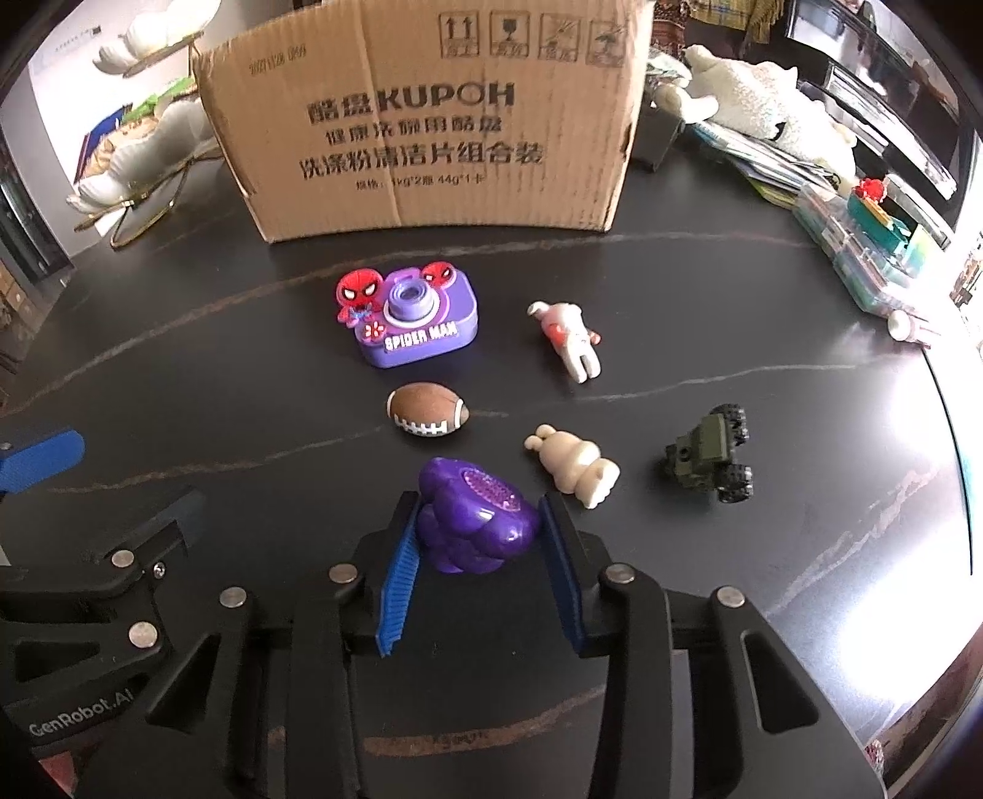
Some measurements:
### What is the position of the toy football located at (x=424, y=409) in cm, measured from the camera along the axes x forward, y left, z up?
(13.8, 2.1, -0.3)

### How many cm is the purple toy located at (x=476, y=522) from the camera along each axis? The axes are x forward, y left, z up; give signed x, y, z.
(9.5, 0.1, -3.2)

